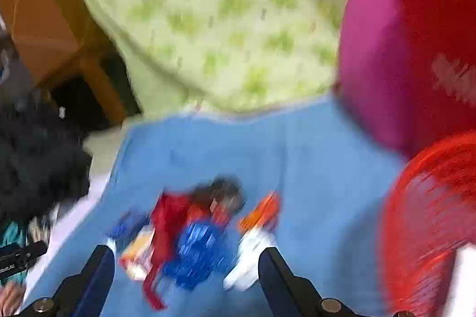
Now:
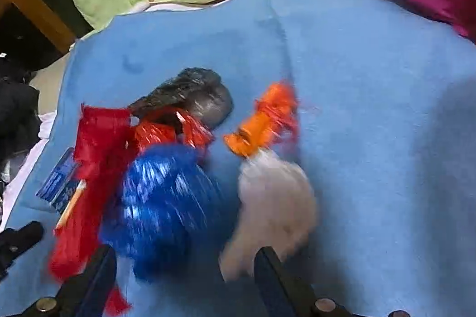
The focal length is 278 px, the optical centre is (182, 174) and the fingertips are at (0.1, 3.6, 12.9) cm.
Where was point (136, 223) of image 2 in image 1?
[184, 257]
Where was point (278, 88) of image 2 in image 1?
[271, 197]
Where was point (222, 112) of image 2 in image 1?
[238, 206]
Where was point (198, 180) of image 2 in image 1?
[220, 241]
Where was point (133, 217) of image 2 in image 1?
[183, 254]
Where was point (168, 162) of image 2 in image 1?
[207, 228]
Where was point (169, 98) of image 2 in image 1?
[208, 193]
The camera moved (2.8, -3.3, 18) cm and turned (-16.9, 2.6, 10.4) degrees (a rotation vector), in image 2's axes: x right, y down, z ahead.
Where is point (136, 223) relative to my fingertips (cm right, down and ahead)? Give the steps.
Same point in image 1: (184, 257)
Lens distortion: small
Without the rotation = (184, 257) rotated by (16.9, -2.6, -10.4) degrees = (179, 173)
Parallax in y = 173 − 223 = -50 px
Pixels from centre = 173 − 174 = -1 px
Depth = (focal length × move down − pixels from centre × move ahead) ÷ parallax = (278 × (-3.3) − (-1) × 18) ÷ (-50) = (-917.4 − (-18)) ÷ (-50) = -899.4 ÷ (-50) = 18.0 cm
Right of the camera = (x − centre x) × depth ÷ focal length = (136 − 182) × 18.0 ÷ 278 = -3.0 cm
Down from the camera = (y − centre y) × depth ÷ focal length = (223 − 174) × 18.0 ÷ 278 = 3.2 cm
Offset = (right, down, depth) − fingertips = (-3.0, 3.2, 18.0) − (0.1, 3.6, 12.9) = (-3.1, -0.4, 5.1) cm
Is that point where the fingertips would close? no
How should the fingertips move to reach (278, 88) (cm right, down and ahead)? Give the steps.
Same point in image 1: (271, 197)
Lens distortion: too large to triangulate
Depth by eye ≈ 21.3 cm
Right of the camera ≈ 7.9 cm
Down from the camera ≈ -7.1 cm
Offset = (right, down, depth) − fingertips = (7.9, -7.1, 21.3) − (0.1, 3.6, 12.9) = (7.8, -10.7, 8.4) cm
Is that point where the fingertips would close? no
